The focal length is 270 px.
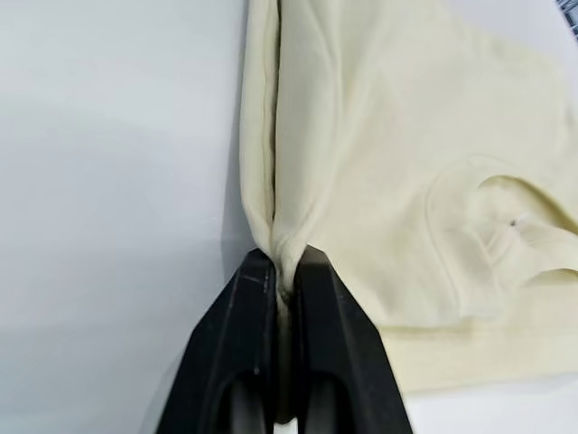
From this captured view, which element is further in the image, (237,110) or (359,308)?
(237,110)

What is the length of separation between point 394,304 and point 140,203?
97 millimetres

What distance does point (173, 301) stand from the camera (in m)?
0.083

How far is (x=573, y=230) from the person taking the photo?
0.635ft

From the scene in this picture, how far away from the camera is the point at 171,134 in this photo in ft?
0.300

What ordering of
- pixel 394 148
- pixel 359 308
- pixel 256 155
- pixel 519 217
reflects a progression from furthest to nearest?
pixel 519 217 > pixel 394 148 > pixel 256 155 > pixel 359 308

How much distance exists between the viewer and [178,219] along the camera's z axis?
0.288ft

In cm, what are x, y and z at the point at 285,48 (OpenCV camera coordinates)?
(-0.1, -7.1, 10.7)

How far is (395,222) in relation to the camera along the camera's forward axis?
118mm

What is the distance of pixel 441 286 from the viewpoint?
0.383 feet

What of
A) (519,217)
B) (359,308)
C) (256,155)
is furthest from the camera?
(519,217)

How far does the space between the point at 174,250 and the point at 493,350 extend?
0.153 meters

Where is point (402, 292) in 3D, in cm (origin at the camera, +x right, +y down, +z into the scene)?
(4.5, 2.4, 10.8)

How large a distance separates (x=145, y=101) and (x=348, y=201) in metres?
0.079

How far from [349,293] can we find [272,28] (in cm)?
10.7

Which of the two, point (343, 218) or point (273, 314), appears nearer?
point (273, 314)

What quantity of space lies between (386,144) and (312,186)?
0.055 metres

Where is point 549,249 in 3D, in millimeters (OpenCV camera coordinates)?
(164, 11, 171)

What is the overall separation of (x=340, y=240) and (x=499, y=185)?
134 mm

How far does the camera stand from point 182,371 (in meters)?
0.056

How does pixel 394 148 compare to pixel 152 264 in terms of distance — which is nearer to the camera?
pixel 152 264

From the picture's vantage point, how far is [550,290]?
0.165 metres

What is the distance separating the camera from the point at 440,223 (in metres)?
0.130
